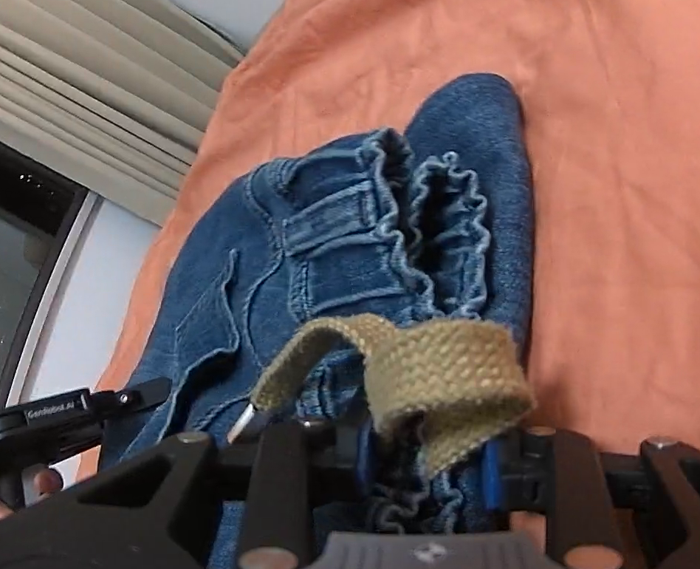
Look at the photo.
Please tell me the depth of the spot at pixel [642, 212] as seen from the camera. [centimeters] 12.1
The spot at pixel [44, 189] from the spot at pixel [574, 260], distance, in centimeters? 171.6
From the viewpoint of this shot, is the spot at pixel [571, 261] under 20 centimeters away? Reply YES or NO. YES
